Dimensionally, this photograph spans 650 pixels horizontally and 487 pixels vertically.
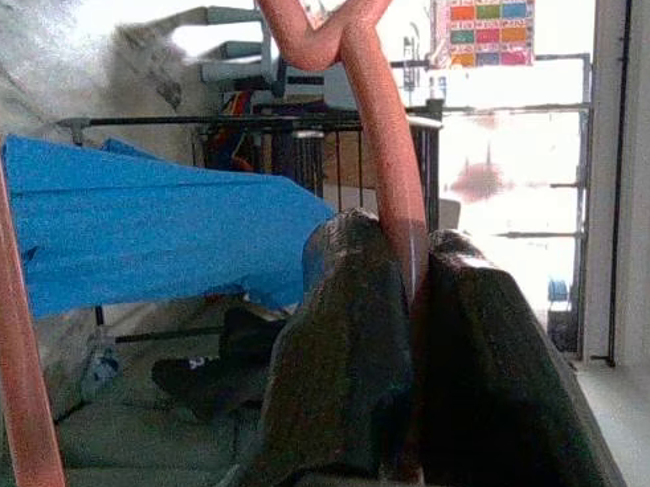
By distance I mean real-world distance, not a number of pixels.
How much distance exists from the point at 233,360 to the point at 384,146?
856 millimetres

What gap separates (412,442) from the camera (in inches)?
2.82

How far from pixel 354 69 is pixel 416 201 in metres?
0.02

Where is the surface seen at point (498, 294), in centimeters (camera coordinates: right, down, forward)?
(2.2, 0.6, 6.7)

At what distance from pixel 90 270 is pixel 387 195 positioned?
33.48 inches

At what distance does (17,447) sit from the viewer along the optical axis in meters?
0.13

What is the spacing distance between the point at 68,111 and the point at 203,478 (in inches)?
36.55

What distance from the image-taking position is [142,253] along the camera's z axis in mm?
845

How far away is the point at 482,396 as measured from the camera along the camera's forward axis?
0.199ft

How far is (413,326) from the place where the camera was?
0.248ft

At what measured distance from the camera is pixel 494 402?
2.33 inches

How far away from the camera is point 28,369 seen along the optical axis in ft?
0.42

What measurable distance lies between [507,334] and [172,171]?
784mm

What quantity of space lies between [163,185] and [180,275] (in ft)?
0.51

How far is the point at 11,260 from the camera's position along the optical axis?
5.08 inches

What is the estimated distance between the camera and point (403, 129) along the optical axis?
0.08 metres

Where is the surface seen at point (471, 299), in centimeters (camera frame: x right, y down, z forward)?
(1.8, 0.7, 6.7)

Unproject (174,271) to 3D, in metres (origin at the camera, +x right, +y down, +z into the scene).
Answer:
(-0.240, 0.045, 0.869)
